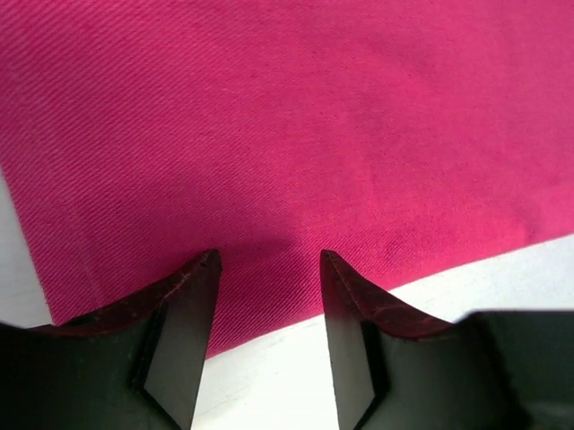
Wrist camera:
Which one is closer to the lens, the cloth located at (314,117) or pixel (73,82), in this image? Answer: Closer: pixel (73,82)
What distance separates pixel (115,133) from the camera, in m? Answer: It's roughly 0.125 meters from the lens.
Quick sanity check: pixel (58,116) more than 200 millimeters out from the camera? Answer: nope
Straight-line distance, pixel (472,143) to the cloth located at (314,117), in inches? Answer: It's about 4.0 inches.
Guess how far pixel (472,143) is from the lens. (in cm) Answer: Somewhere near 19.7 centimeters.
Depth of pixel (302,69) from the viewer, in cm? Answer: The depth is 14.9 centimeters.
